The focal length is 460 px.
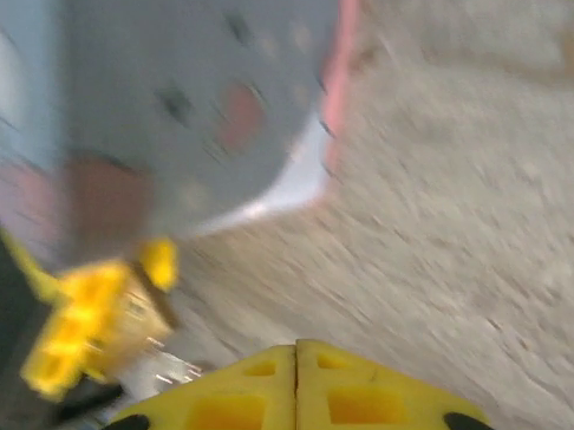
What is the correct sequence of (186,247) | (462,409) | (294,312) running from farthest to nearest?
(186,247) > (294,312) > (462,409)

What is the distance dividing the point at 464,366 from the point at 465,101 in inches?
2.49

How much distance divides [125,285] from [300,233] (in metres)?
0.057

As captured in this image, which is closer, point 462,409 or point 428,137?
point 462,409

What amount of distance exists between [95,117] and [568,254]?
95 mm

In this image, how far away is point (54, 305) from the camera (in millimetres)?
123

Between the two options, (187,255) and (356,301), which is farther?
(187,255)

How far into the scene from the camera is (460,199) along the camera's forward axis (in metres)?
0.105

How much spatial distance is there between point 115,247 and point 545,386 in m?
0.095

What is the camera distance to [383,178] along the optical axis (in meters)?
0.119

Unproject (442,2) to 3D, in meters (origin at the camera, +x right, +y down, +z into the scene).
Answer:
(0.035, -0.047, 0.099)

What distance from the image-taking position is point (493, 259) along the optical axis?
102 millimetres

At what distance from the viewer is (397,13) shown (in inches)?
4.23

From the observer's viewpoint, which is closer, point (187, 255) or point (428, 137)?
point (428, 137)

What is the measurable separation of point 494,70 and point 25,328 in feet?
0.429

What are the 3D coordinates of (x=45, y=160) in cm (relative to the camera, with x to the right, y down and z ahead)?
(-4.3, -1.0, 8.2)

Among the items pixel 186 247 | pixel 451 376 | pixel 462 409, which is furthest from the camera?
pixel 186 247

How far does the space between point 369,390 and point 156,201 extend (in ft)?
0.175

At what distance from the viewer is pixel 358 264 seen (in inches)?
5.12

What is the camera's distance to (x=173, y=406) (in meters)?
0.068

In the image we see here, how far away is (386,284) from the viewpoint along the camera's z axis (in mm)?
124

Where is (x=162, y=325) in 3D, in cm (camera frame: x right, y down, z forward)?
(-3.8, 3.3, 14.2)

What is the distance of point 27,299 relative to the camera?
0.124 m
